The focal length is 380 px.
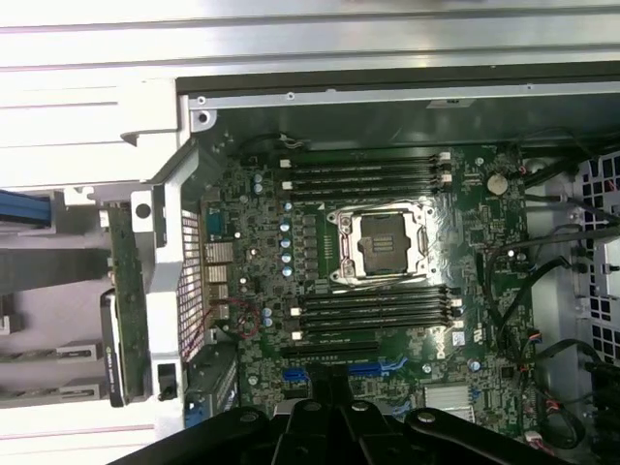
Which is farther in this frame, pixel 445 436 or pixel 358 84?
pixel 358 84

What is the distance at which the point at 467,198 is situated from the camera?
36.6cm

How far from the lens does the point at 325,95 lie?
215mm

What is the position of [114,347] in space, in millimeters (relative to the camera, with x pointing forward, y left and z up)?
(294, 151, -86)

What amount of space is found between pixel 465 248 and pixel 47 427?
17.38 inches

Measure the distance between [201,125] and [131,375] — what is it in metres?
0.214

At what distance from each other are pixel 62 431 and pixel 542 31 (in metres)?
0.628

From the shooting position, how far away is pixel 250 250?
1.173 ft

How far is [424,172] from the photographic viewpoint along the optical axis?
14.24 inches

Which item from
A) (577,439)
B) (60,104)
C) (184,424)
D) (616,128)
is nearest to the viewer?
(184,424)

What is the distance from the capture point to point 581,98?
22.7 centimetres

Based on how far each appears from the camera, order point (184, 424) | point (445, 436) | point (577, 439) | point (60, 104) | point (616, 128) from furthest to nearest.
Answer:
point (60, 104)
point (577, 439)
point (616, 128)
point (184, 424)
point (445, 436)

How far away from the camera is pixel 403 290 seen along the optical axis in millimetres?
361

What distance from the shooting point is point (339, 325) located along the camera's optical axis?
0.358 m

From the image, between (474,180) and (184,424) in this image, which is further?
(474,180)

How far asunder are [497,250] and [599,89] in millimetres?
169

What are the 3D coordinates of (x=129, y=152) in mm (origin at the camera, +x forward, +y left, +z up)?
(379, 180, 84)

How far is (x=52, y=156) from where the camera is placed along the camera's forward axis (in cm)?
37.7

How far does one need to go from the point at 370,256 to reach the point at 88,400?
292 mm

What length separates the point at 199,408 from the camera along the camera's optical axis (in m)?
0.243

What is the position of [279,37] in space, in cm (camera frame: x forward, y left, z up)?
(38.5, 3.0, 20.3)

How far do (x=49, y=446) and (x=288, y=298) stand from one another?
277 mm
